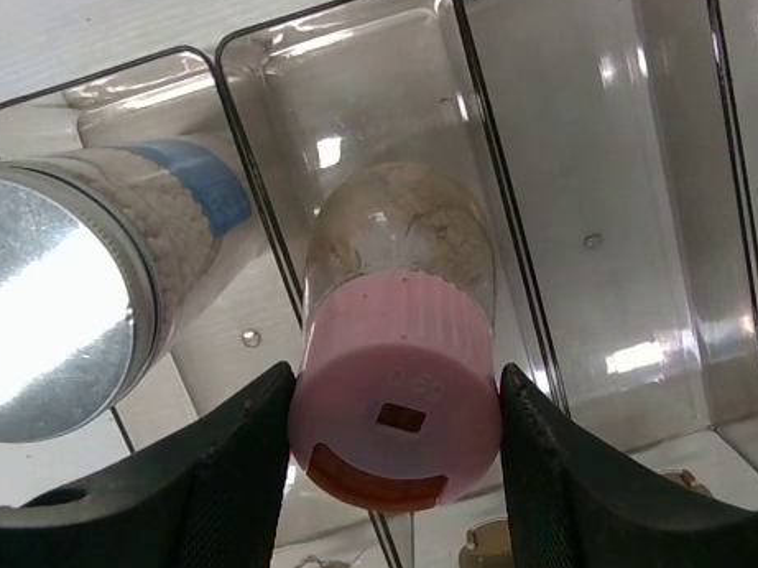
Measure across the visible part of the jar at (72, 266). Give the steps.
Real span ≈ 5.6 cm
Edges: (56, 157), (94, 415)
Span in the image = √((94 - 56)² + (415 - 157)²) = 261 px
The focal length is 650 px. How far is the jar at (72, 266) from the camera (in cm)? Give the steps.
Depth = focal length · real span / span in the image = 650 · 5.6 / 261 = 13.9 cm
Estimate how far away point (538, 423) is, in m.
0.10
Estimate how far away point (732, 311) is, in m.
0.30
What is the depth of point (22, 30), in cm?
25.1
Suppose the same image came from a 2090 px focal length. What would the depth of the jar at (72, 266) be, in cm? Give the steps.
Depth = focal length · real span / span in the image = 2090 · 5.6 / 261 = 44.8 cm
